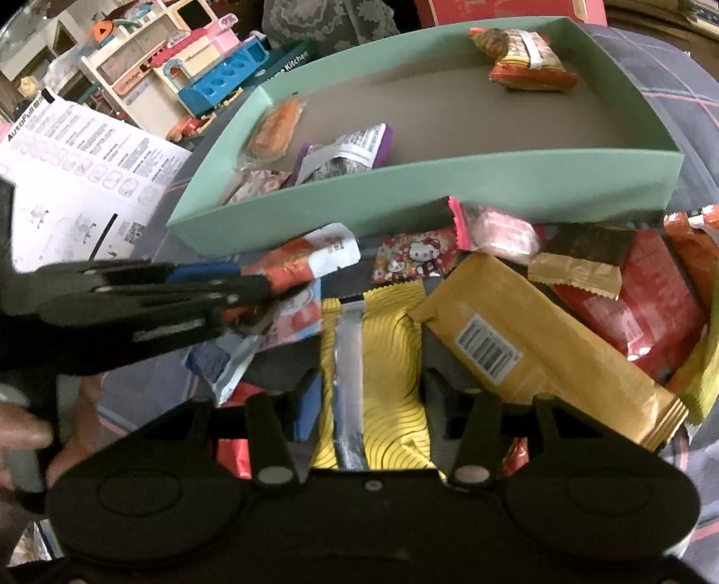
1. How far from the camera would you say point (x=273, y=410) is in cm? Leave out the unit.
7.9
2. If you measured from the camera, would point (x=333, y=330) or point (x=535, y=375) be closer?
point (x=535, y=375)
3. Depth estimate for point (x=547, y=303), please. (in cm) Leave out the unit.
12.7
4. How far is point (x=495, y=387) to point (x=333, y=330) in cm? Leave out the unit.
7.7
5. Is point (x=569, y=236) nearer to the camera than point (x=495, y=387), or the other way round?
point (x=495, y=387)
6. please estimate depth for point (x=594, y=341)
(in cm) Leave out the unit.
10.7
